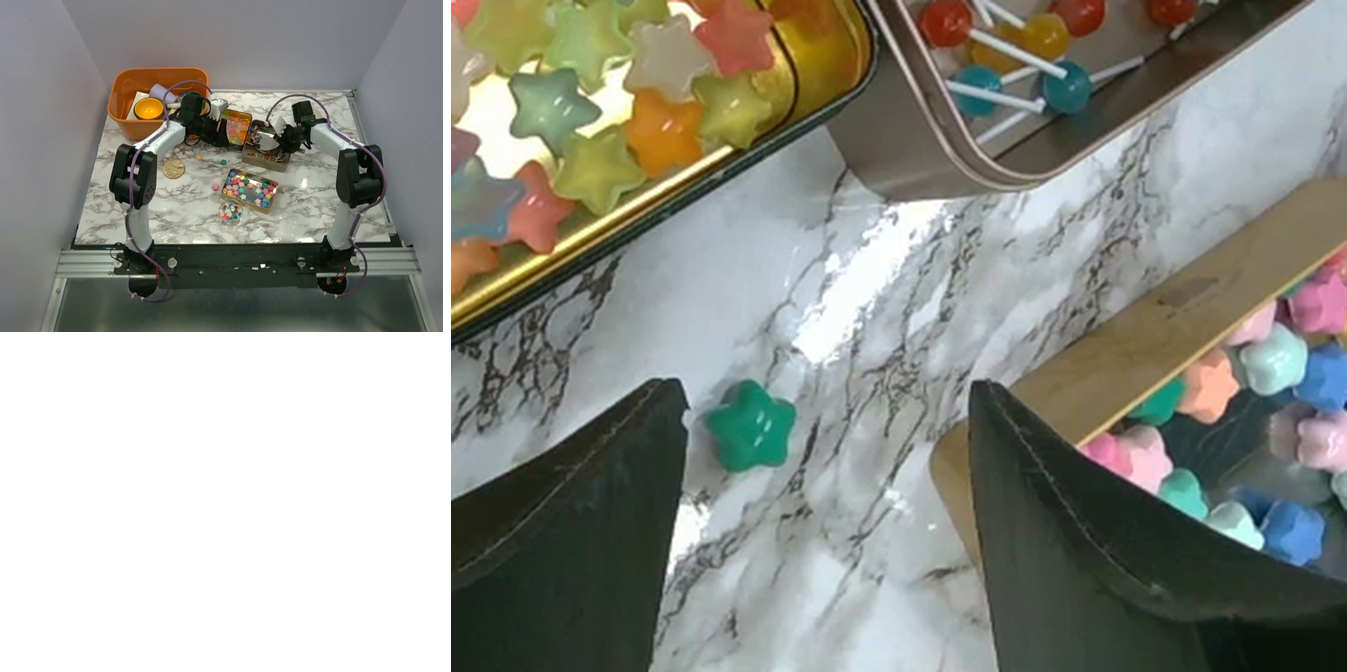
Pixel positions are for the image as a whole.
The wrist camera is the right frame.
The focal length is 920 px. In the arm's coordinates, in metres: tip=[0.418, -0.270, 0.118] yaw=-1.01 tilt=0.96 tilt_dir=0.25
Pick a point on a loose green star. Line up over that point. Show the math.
Loose green star: pixel (752, 424)
Spot straight below the gripper: (683, 365)
Gap right in the picture ~ 0.016 m
Gap up in the picture ~ -0.015 m
Picture right, in the arm's axes = (cos(yaw), sin(yaw)) = (cos(-1.01), sin(-1.01)) = (0.532, -0.847)
Picture up, in the arm's axes = (-sin(yaw), cos(yaw)) = (0.847, 0.532)
Move = gap right * picture right + gap up * picture up = 0.016 * (0.532, -0.847) + (-0.015) * (0.847, 0.532) = (-0.004, -0.022) m
New position = tip + move = (0.418, -0.270) + (-0.004, -0.022) = (0.414, -0.292) m
Distance to move = sqrt((-0.004)**2 + (-0.022)**2) = 0.022 m
Already lined up (within 0.02 m)? 0.022 >= 0.02, so no
